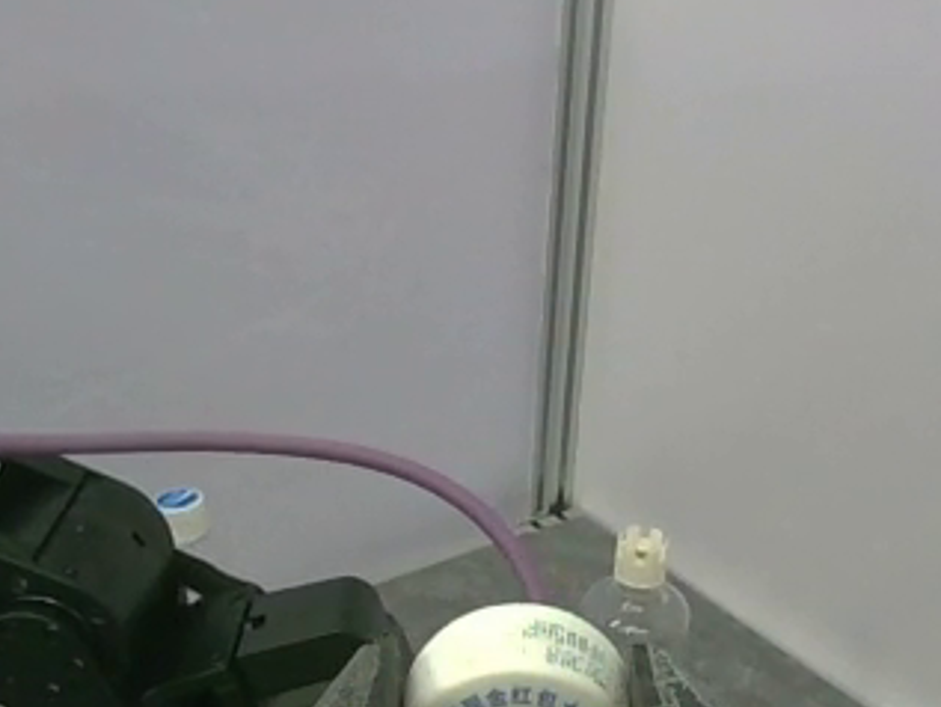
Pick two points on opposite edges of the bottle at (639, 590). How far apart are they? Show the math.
Actual size ≈ 5.7 cm
Opposite edges: (613, 576), (689, 617)
Size in pixels = √((689 - 613)² + (617 - 576)²) = 86 px
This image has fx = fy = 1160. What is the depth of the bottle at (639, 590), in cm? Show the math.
Distance from the camera = focal length · actual size / size in pixels = 1160 · 5.7 / 86 = 76.9 cm
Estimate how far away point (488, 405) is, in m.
1.079
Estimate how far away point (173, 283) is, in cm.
84.5
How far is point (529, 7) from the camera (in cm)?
92.4
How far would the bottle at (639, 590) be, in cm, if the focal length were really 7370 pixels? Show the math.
Distance from the camera = focal length · actual size / size in pixels = 7370 · 5.7 / 86 = 488.5 cm
